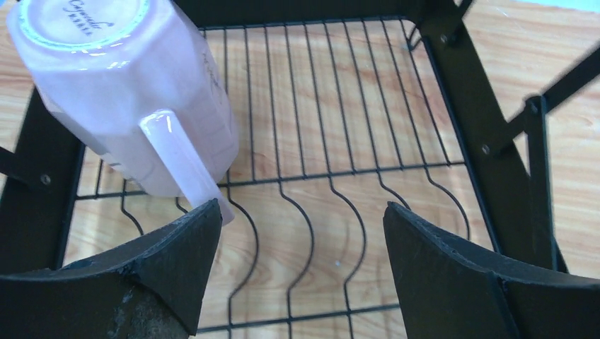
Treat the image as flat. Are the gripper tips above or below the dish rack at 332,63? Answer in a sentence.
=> The gripper tips appear below the dish rack at 332,63 in the image.
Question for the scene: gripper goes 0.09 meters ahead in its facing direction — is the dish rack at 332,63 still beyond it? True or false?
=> True
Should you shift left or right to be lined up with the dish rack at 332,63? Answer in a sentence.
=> With respect to the fingers, the dish rack at 332,63 is located on the right.
